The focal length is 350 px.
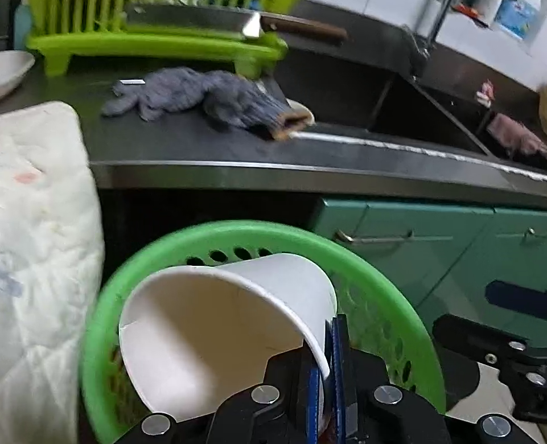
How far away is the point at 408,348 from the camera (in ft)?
0.892

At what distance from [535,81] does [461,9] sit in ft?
1.506

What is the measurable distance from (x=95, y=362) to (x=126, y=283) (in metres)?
0.068

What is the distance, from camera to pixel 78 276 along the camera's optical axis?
0.279m

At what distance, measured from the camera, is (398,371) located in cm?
27.6

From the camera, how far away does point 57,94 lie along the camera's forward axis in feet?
1.202

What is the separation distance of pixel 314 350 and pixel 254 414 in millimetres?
29

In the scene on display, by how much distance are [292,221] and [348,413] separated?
36.2cm

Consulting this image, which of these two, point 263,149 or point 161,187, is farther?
point 263,149

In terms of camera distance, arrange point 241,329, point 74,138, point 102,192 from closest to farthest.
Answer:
point 241,329, point 74,138, point 102,192

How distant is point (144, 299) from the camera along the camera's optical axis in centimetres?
12.5

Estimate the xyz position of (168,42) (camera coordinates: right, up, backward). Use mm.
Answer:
(-148, 239, -413)

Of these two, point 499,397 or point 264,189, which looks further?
point 499,397

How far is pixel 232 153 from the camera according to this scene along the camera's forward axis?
0.348 meters

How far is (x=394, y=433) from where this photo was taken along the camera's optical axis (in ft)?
0.211

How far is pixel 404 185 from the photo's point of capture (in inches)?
16.34

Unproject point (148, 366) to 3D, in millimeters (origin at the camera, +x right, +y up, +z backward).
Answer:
(-51, -56, -125)

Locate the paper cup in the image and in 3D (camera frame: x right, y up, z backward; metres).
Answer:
(221, 324), at (-0.024, -0.044, -0.147)
